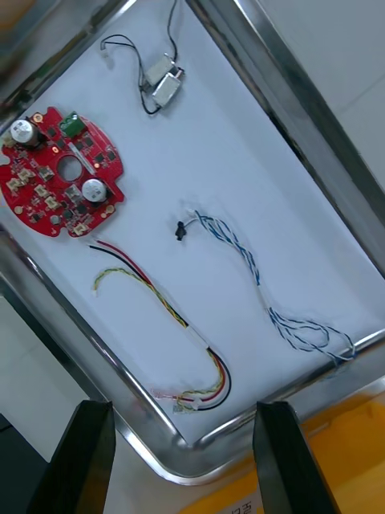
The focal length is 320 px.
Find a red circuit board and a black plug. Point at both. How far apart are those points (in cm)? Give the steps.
Red circuit board: pixel (34, 186), depth ≈ 23.5 cm
Black plug: pixel (180, 230), depth ≈ 24.2 cm
Gap across the image ≈ 11.4 cm
Depth gap = 24.2 − 23.5 = 0.7 cm
Straight-line distance = √(gap across the image² + depth gap²) = √(11.4² + 0.7²) = 11.4 cm
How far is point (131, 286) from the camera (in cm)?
25.7
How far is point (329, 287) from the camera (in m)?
0.241
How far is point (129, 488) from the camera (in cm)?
30.4
